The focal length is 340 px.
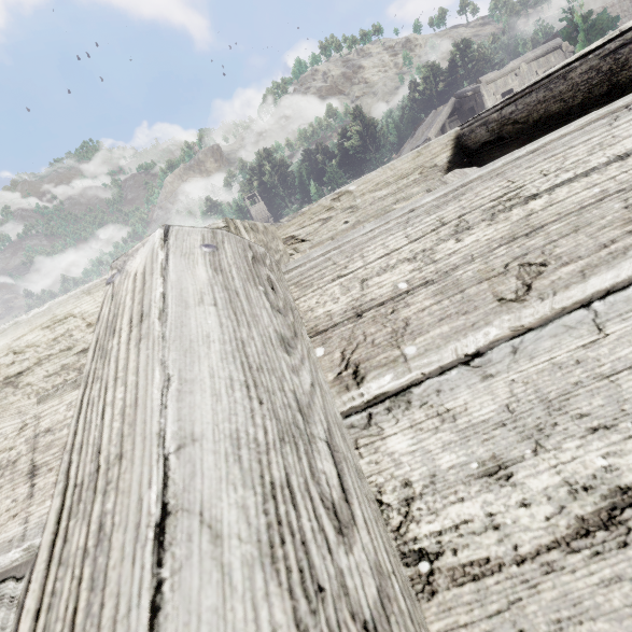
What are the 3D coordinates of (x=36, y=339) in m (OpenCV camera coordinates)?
(-0.94, 0.08, 1.18)

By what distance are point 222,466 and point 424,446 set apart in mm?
387

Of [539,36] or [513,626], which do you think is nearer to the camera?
[513,626]

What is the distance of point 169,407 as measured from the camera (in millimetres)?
517

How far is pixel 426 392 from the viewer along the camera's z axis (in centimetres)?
72

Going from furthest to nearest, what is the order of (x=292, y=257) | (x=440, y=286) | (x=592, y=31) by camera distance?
1. (x=592, y=31)
2. (x=292, y=257)
3. (x=440, y=286)

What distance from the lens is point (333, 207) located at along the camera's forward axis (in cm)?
351

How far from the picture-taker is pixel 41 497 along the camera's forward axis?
0.93m

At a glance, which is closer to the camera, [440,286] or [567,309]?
[567,309]

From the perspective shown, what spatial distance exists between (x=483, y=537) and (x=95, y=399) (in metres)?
0.68

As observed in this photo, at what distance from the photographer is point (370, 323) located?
895 millimetres

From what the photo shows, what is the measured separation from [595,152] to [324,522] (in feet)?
4.06

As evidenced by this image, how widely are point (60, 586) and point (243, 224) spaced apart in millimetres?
1316

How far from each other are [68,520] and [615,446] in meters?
0.82

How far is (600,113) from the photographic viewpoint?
1101 mm

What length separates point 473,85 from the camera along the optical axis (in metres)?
18.9

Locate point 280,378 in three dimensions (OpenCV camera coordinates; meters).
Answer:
(-0.06, 0.11, 0.64)

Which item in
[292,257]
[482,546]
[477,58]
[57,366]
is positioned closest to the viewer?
[482,546]

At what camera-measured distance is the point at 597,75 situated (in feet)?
6.02

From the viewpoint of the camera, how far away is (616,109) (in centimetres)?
109

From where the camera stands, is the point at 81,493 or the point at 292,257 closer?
the point at 81,493

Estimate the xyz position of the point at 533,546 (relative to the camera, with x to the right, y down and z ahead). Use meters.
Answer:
(0.32, 0.34, 0.52)

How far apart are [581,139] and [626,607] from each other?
119 cm
